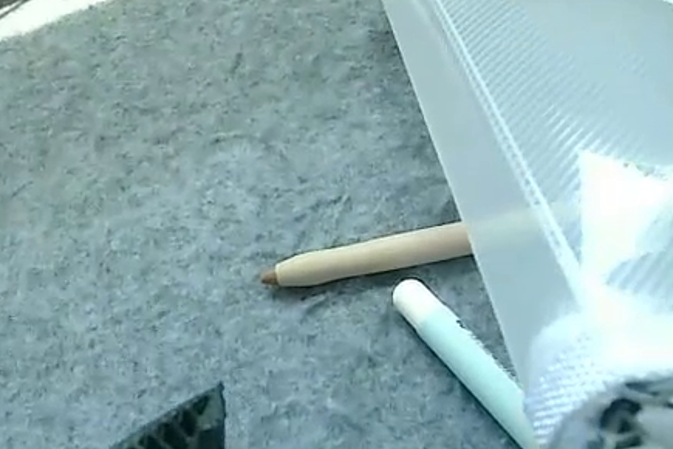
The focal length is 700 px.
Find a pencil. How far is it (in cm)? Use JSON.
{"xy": [435, 243], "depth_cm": 22.3}
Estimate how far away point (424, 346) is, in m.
0.217
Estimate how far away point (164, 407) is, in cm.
22.9
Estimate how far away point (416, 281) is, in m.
0.221
